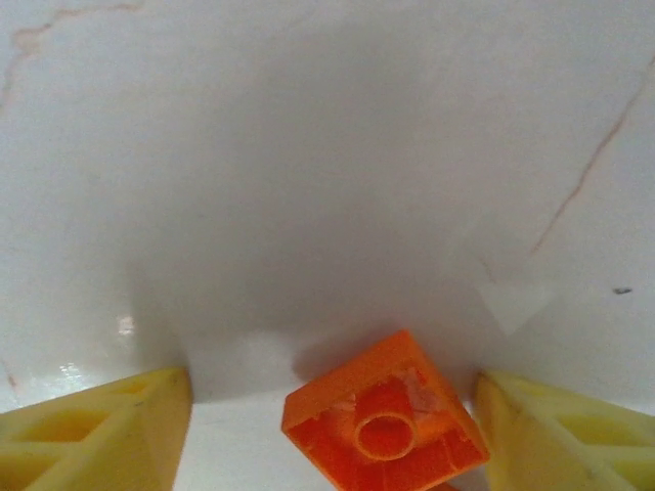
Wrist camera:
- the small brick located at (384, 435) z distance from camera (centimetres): 8.4
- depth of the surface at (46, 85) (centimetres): 7.1
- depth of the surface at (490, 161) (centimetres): 7.5
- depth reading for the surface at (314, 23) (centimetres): 6.7
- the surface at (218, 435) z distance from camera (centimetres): 9.9
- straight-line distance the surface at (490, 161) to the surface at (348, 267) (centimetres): 3.4
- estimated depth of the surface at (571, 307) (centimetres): 8.5
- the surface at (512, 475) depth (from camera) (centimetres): 7.5
